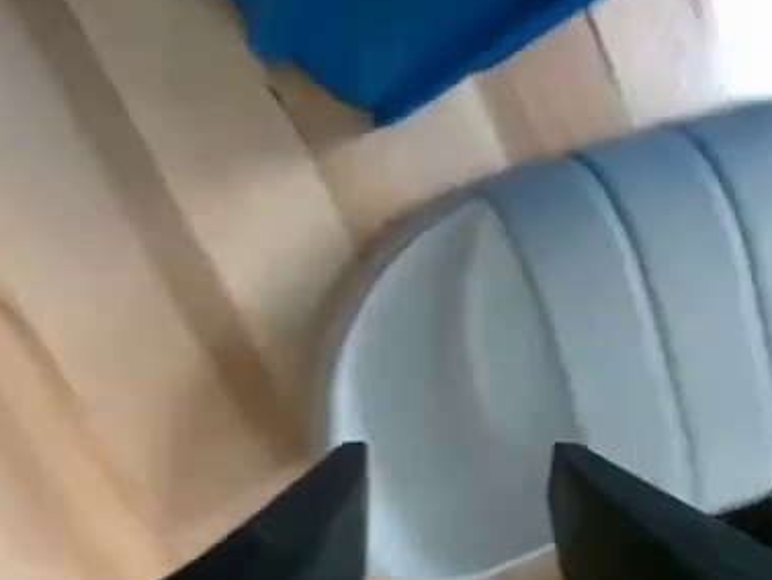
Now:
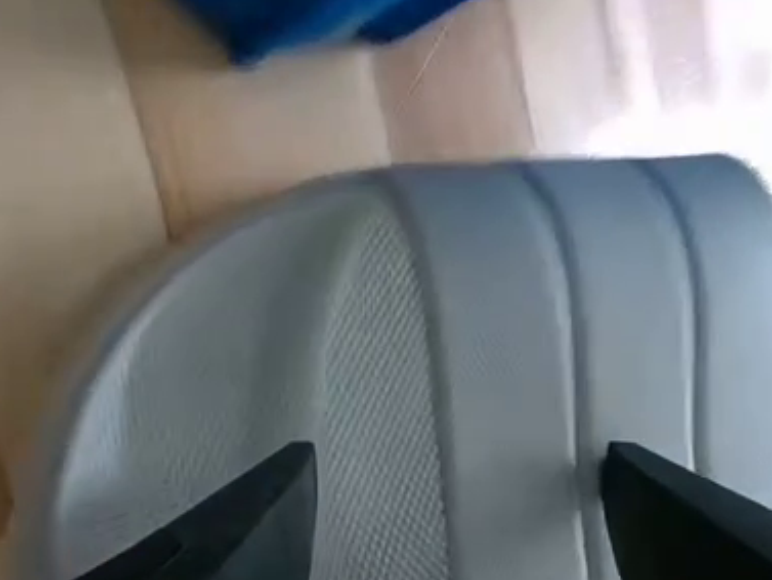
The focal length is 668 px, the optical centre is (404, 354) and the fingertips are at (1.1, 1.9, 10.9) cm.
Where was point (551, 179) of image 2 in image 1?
[606, 165]
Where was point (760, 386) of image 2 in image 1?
out of view
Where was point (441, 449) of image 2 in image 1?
[564, 387]
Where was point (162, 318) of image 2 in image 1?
[368, 320]
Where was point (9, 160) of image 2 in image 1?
[256, 233]
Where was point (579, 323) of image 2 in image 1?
[646, 272]
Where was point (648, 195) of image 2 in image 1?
[688, 155]
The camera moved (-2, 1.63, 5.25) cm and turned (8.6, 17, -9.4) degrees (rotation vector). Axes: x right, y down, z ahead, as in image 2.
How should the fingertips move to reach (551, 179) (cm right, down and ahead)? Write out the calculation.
Match in image 1: (606, 165)
Lens distortion: small
Corrected for the turn = (606, 165) rotated by (-8.6, -17, 9.4) degrees = (418, 293)
Disparity in x = 418 − 551 = -133 px
Pixels from centre = 418 − 404 = 14 px
Depth = (focal length × move right − pixels from centre × move ahead) / disparity = (668 × (-2) − 14 × 5.25) / (-133) = (-1336 − 73.5) / (-133) = -1409.5 / (-133) = 10.6 cm
Right of the camera = (x − centre x) × depth / focal length = (551 − 404) × 10.6 / 668 = 2.3 cm
Down from the camera = (y − centre y) × depth / focal length = (179 − 354) × 10.6 / 668 = -2.8 cm
Offset = (right, down, depth) − fingertips = (2.3, -2.8, 10.6) − (1.1, 1.9, 10.9) = (1.2, -4.7, -0.3) cm
Would closing now pinch that exact spot? no
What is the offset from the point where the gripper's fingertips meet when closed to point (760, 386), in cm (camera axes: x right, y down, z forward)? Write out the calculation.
Match in image 1: out of view, so can't triangulate
Estimated depth ≈ 12.3 cm
Right of the camera = (x − centre x) × depth / focal length = (760 − 404) × 12.3 / 668 = 6.6 cm
Down from the camera = (y − centre y) × depth / focal length = (386 − 354) × 12.3 / 668 = 0.6 cm
Offset = (right, down, depth) − fingertips = (6.6, 0.6, 12.3) − (1.1, 1.9, 10.9) = (5.5, -1.3, 1.4) cm
Would closing now pinch that exact spot? no
